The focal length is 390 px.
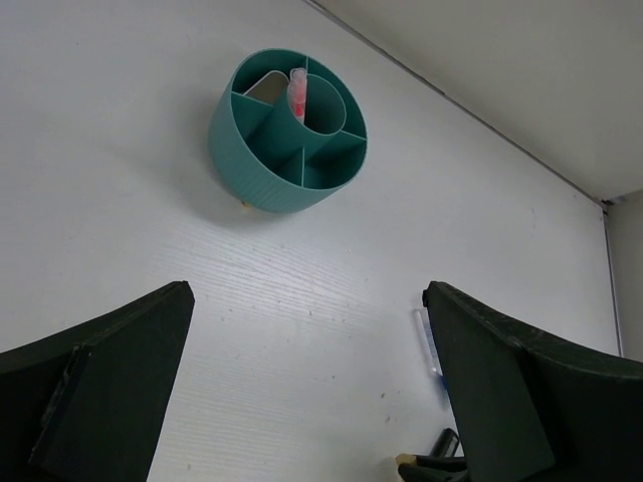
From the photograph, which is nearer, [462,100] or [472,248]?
[472,248]

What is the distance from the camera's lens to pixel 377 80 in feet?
1.921

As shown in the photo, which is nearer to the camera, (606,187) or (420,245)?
(420,245)

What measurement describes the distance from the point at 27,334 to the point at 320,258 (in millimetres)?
280

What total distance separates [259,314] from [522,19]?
53.8 cm

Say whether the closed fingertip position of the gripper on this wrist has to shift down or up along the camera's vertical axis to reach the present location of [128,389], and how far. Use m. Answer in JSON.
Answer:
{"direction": "down", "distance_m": 0.021}

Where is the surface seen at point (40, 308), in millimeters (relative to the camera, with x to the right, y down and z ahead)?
(-225, 49, 309)

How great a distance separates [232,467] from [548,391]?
1.163 feet

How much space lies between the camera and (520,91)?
0.661 m

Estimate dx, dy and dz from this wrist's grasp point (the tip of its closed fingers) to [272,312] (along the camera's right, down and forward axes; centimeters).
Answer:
(-4.8, 5.3, 26.0)

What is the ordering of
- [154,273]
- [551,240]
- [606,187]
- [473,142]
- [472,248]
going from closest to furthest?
1. [154,273]
2. [472,248]
3. [473,142]
4. [551,240]
5. [606,187]

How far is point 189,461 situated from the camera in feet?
1.106

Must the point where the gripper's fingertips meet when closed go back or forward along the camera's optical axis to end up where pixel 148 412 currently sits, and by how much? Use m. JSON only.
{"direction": "back", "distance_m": 0.037}

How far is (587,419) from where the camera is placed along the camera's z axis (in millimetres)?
60

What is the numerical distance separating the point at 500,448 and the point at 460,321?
1.39 inches

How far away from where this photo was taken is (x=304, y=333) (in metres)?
0.423

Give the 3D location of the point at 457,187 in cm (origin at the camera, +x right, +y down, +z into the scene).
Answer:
(21.1, -9.4, 62.2)

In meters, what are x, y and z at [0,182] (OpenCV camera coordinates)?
(-0.263, -0.052, 0.315)

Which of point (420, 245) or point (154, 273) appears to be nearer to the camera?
point (154, 273)

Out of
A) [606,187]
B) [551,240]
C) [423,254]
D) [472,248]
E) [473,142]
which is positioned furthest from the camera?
[606,187]

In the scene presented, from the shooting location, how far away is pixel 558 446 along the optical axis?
0.068 meters

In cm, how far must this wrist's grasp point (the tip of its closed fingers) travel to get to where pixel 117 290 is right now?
26.0

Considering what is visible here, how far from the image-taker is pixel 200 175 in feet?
1.330

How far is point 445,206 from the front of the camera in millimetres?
595

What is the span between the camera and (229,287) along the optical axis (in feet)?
1.289

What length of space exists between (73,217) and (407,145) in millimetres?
440

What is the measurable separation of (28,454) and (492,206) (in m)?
0.687
